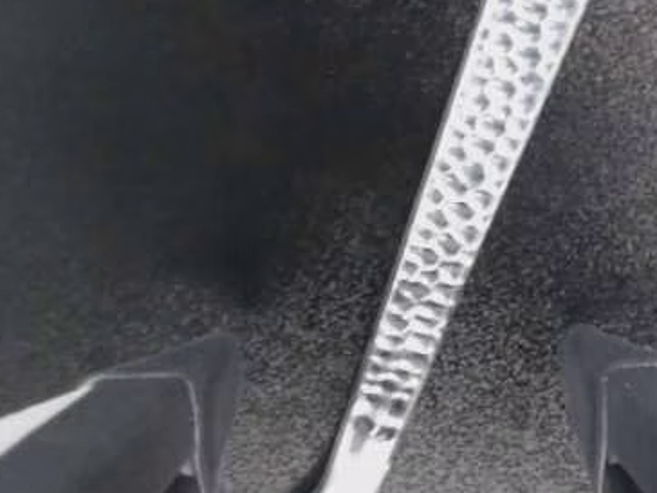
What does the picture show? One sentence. A shiny silver metal strip with a dimpled texture, like a utensil handle, lies on a dark speckled surface between two gripper fingers.
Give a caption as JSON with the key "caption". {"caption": "A dimpled silver metal handle between gripper fingers on a dark surface"}
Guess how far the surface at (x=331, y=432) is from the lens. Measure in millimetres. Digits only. 178
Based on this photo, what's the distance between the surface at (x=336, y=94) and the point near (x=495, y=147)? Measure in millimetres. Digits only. 24
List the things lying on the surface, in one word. Handle
